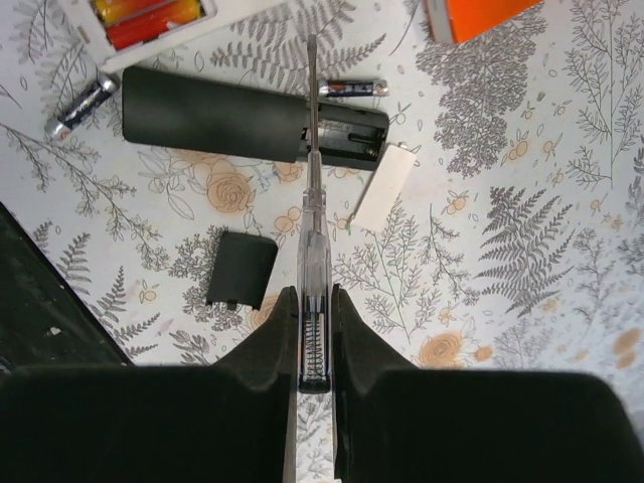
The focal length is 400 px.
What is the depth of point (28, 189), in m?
0.21
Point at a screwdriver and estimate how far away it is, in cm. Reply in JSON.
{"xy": [314, 251], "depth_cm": 13.8}
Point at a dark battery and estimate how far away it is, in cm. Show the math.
Position in the image: (102, 90)
Edge pixels: (51, 136), (112, 77)
Size in pixels = √((112 − 51)² + (136 − 77)²) = 85 px
True size ≈ 4.5 cm
Depth = focal length × true size / size in pixels = 400 × 4.5 / 85 = 21.2 cm
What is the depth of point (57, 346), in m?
0.27
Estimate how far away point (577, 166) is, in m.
0.32
